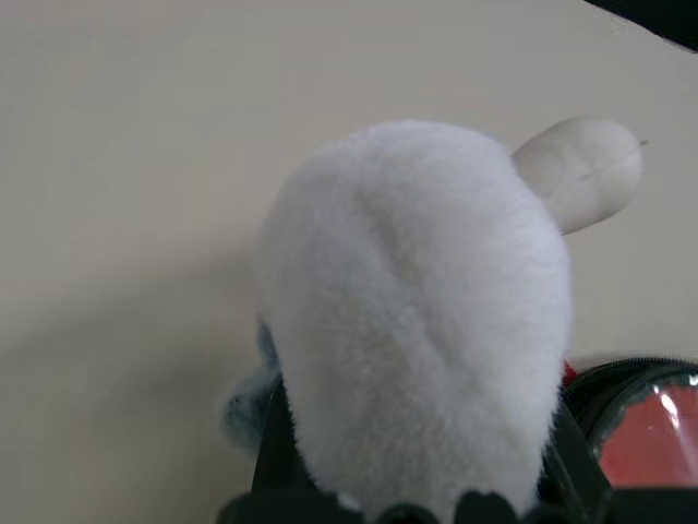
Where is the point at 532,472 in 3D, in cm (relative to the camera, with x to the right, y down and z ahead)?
(2.8, 3.0, 6.3)

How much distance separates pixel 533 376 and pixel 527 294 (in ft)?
0.04

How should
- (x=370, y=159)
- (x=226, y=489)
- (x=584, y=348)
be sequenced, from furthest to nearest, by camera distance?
(x=584, y=348), (x=226, y=489), (x=370, y=159)

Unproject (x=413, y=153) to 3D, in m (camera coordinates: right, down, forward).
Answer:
(0.012, -0.022, 0.079)

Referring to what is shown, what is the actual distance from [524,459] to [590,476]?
18 millimetres

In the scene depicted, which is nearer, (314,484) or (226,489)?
(314,484)

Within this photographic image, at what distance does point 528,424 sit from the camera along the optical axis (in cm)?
6.3

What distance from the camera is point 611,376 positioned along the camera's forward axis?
0.17 m

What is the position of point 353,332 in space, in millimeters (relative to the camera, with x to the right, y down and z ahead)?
(1, 10, 70)

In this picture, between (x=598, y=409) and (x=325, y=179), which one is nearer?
(x=325, y=179)

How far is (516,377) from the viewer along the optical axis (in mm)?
65

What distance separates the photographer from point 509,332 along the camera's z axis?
6.7cm

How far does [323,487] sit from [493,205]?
0.06m

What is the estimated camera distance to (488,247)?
7.1cm

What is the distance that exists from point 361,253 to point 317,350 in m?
0.02

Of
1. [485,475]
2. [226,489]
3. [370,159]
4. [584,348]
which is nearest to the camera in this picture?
[485,475]

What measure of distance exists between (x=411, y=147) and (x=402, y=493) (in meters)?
0.06

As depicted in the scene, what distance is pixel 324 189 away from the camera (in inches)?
3.20

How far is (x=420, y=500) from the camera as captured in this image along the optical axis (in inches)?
2.42

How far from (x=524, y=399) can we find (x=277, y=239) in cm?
5.2

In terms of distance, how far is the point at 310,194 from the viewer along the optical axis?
0.08 metres

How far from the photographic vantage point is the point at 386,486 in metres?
0.06

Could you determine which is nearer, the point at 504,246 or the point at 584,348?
the point at 504,246
